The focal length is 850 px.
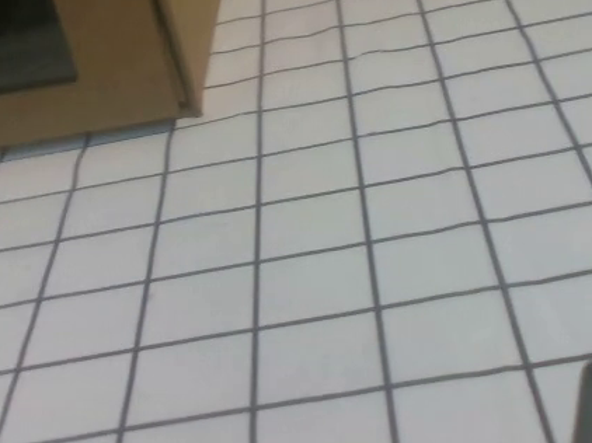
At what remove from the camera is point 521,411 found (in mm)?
277

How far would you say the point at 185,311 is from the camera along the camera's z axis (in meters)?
0.35

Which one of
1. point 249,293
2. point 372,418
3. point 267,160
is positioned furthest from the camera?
point 267,160

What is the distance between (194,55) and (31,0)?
9.1 centimetres

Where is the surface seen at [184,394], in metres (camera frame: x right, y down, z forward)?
(-0.041, 0.064, 0.312)

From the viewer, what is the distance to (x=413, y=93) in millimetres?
448

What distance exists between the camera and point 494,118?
1.365 ft

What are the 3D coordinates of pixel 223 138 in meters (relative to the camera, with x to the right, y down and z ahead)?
(-0.038, -0.044, 0.449)

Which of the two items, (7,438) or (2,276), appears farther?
(2,276)

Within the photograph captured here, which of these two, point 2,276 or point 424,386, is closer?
point 424,386

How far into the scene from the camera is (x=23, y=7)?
42.3cm

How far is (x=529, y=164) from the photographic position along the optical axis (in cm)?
38.1

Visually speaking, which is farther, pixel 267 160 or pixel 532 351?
pixel 267 160

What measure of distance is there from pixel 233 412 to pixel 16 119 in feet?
0.78

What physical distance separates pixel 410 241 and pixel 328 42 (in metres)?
0.20

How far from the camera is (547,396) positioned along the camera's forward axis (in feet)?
0.92

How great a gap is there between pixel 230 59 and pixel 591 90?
0.21 meters

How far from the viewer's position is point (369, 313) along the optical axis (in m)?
0.33

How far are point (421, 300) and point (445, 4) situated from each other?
255mm

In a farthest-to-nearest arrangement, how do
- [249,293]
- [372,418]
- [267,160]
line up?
[267,160], [249,293], [372,418]

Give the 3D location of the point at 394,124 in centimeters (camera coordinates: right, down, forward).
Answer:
(5.0, -4.9, 42.9)

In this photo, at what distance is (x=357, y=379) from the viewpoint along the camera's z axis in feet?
0.99

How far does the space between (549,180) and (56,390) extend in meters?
0.22
